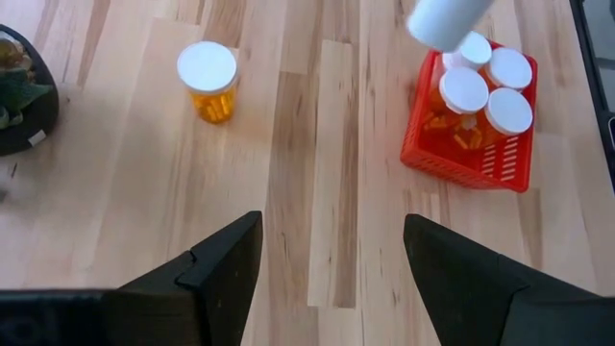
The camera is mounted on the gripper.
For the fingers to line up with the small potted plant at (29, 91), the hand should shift 19 cm to the left.
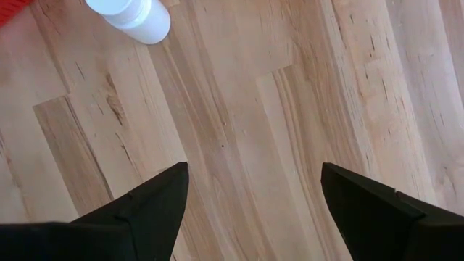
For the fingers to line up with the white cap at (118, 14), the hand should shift 9 cm to the left.
